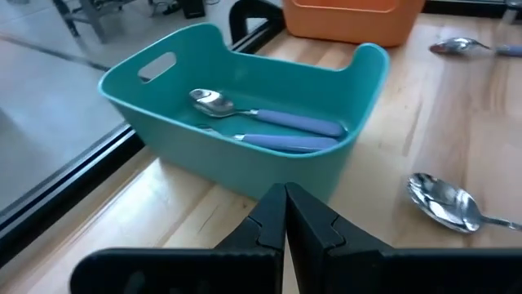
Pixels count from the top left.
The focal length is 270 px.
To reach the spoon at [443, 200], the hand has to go right.
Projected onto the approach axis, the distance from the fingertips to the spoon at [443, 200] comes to 6 cm.
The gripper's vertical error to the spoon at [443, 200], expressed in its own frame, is 4 cm down.
